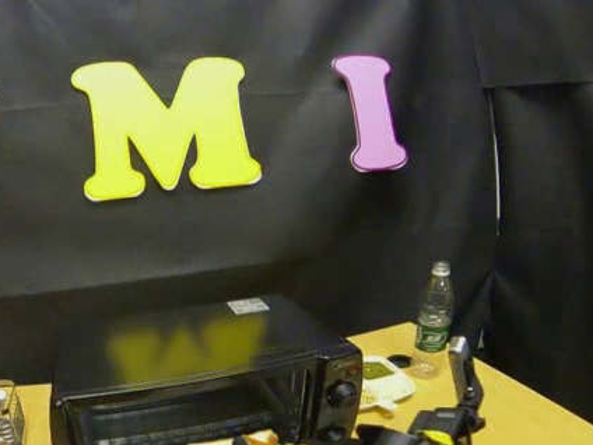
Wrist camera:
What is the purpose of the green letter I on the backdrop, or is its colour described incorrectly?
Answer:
The letter I is purple, not green.
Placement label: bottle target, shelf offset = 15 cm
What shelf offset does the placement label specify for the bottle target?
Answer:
15 cm
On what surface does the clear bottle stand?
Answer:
The clear bottle stands on the yellowish tabletop.
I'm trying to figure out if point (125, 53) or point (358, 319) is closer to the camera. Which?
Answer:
point (125, 53)
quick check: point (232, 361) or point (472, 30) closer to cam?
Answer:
point (232, 361)
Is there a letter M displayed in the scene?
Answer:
Yes, there is.
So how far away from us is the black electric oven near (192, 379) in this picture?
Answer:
369 millimeters
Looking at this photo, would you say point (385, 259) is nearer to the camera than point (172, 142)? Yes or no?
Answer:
no
